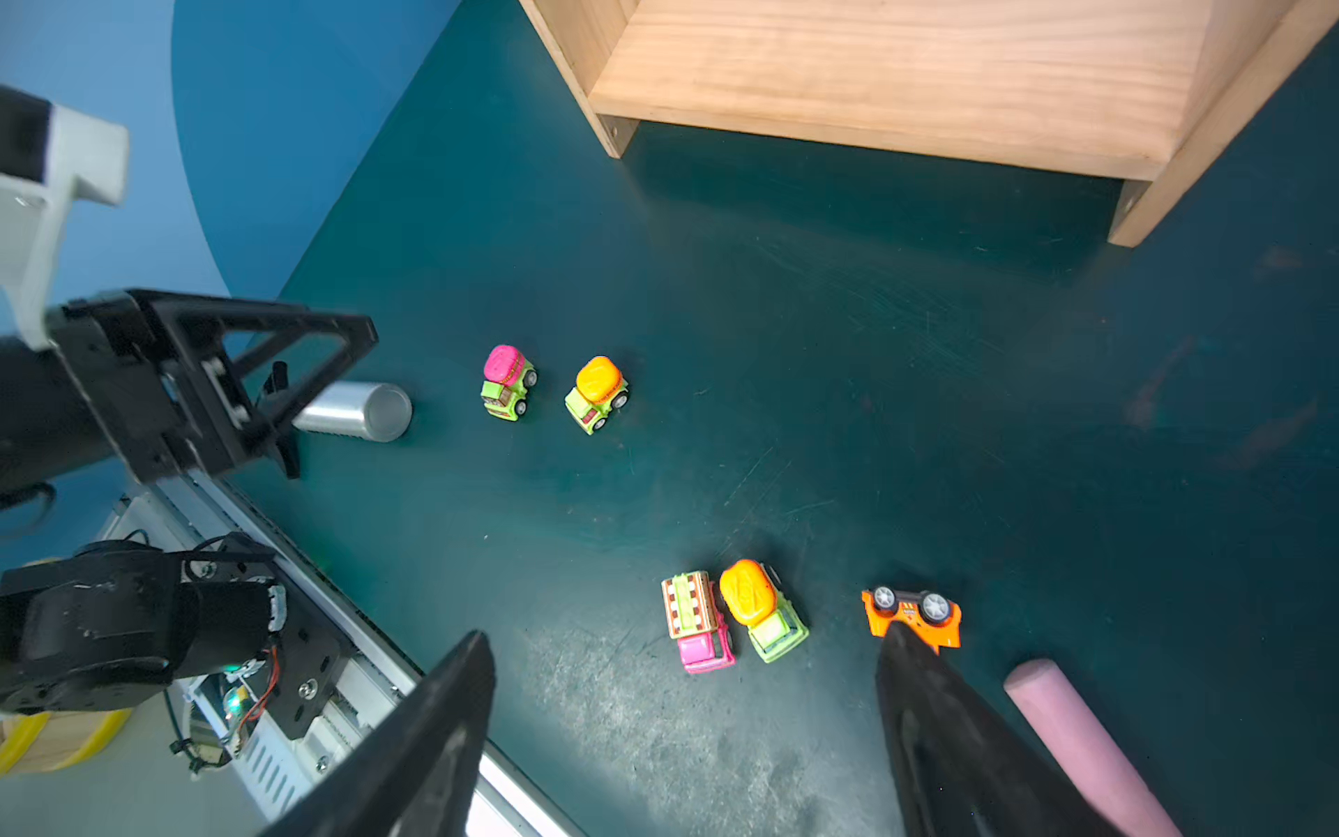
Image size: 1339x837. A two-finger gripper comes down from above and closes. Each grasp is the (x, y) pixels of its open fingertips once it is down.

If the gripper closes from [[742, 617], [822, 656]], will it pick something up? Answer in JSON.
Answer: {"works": false, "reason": "finger_hits_object"}

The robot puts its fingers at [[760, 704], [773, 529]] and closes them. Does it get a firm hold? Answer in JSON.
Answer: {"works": true}

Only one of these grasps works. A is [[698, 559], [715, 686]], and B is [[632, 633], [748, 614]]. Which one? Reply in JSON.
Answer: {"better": "A", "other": "blocked"}

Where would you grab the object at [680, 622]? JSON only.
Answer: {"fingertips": [[687, 563], [721, 685]]}

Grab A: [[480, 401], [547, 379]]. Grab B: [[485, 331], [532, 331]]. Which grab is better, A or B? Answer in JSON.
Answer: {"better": "A", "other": "misses"}

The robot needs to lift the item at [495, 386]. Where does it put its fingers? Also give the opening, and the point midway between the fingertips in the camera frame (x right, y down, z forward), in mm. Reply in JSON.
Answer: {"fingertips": [[485, 430], [546, 352]], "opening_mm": 78, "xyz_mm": [-130, 4, 386]}

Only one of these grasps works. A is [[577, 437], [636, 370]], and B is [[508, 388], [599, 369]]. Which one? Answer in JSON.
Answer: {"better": "A", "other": "finger_hits_object"}

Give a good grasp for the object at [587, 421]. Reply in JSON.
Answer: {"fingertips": [[569, 435], [639, 366]]}

